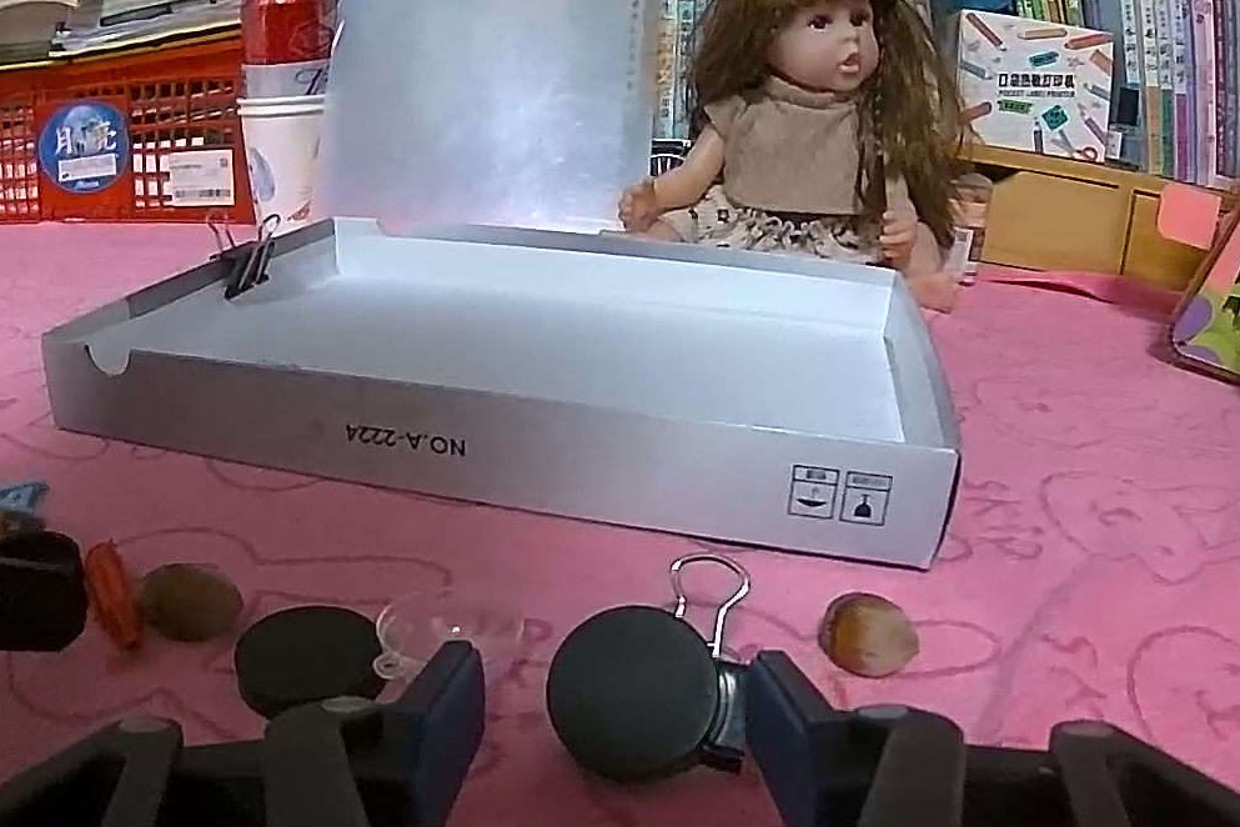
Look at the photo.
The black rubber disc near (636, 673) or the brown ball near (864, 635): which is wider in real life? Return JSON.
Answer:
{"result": "black rubber disc"}
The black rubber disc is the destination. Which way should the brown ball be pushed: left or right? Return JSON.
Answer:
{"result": "left"}
